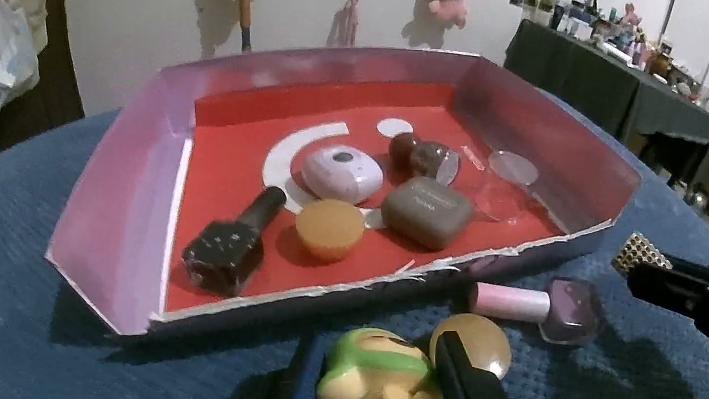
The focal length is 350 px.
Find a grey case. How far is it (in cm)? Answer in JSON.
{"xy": [427, 219], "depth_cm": 19.8}
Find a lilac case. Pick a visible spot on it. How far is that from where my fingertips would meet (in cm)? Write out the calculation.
Where the fingertips would meet: at (377, 343), depth ≈ 13.1 cm
Lilac case: at (344, 173), depth ≈ 21.0 cm
Ahead = object depth - fingertip depth = 21.0 - 13.1 = 7.9 cm
Right of the fingertips ≈ -2.0 cm
Down from the fingertips ≈ -8.2 cm
Distance = √(ahead² + right² + down²) = √(7.9² + (-2.0)² + (-8.2)²) = 11.6 cm
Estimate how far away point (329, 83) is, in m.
0.292
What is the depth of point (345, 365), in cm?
10.5
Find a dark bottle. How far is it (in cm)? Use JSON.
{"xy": [233, 247], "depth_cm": 15.9}
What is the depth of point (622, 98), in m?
0.882
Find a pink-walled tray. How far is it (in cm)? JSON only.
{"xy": [114, 208], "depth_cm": 14.9}
